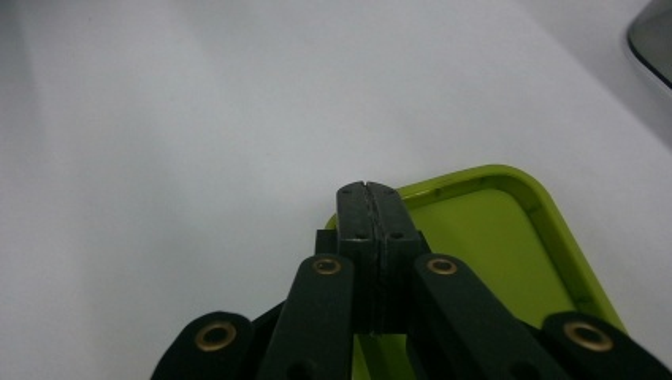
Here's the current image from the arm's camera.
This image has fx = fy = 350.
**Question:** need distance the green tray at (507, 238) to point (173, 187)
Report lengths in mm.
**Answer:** 118 millimetres

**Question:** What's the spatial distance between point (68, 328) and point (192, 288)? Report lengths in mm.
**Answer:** 38 millimetres

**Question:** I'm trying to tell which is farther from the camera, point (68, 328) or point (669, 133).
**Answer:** point (669, 133)

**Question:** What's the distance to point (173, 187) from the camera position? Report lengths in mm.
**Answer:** 124 millimetres

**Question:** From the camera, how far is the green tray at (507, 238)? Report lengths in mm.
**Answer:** 116 millimetres

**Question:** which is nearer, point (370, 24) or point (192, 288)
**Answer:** point (192, 288)

